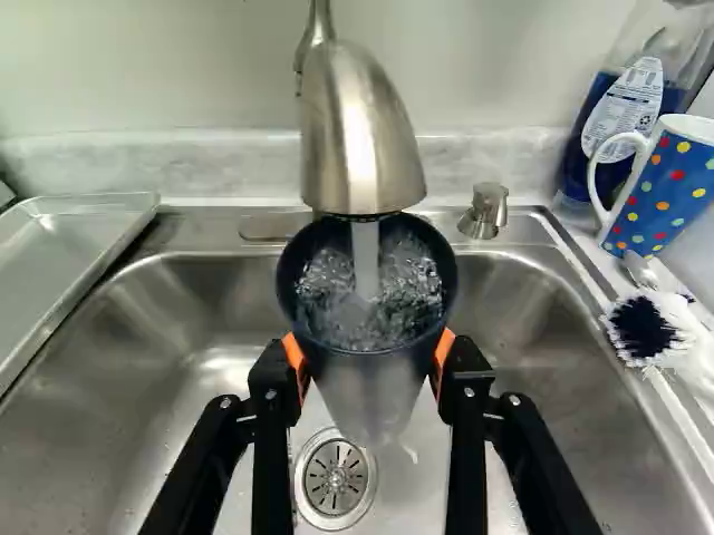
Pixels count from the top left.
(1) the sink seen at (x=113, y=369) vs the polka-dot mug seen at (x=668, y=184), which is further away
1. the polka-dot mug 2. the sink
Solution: 2
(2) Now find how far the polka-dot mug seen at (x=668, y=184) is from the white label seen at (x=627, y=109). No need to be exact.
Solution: 4 inches.
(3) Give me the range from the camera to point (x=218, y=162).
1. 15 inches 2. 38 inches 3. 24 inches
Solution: 1
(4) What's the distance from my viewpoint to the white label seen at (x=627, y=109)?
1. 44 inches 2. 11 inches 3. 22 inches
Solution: 2
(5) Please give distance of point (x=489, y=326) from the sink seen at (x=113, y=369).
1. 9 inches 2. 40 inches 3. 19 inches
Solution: 3
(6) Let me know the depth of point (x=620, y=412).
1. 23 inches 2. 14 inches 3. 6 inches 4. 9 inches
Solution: 4
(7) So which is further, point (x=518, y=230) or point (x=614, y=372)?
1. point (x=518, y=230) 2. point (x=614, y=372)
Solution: 1
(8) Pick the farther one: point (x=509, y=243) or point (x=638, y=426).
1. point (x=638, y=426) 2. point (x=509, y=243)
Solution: 2
